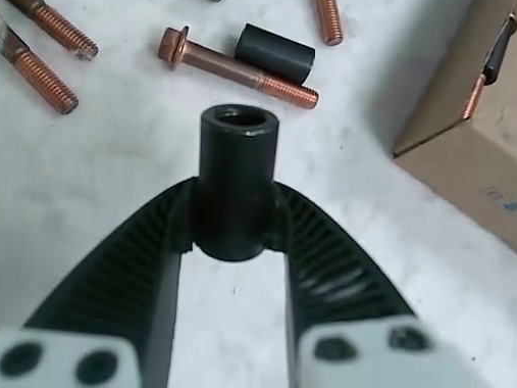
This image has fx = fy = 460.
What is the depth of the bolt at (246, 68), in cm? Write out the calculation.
Actual size ≈ 6.7 cm
Edges: (160, 41), (309, 88)
Apparent size = √((309 − 160)² + (88 − 41)²) = 156 px
Distance from the camera = focal length × actual size / apparent size = 460 × 6.7 / 156 = 19.8 cm
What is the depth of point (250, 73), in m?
0.20
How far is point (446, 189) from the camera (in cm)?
20.1
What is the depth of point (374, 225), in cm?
19.5
